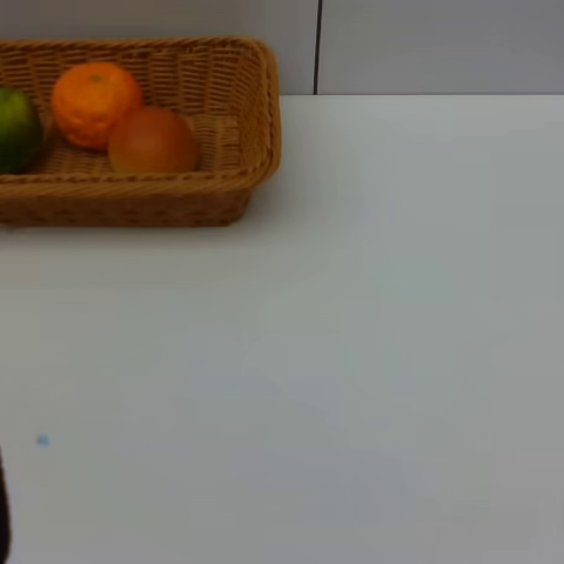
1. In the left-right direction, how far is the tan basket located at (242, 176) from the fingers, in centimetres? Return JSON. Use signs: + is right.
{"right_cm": -0.8}
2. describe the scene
A brown wicker basket sits at the upper left of a white tabletop, holding an orange fruit, a reddish-orange round item and something green at the left edge. The rest of the table is mostly empty apart from a small blue spot at lower left. A grey panelled surface with a dark seam runs behind the table, and a bit of something dark pokes in at the lower left edge.
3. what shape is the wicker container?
Rectangular with rounded corners
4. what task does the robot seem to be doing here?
Can't tell for sure from one frame, but it may be moving produce into or out of the basket.
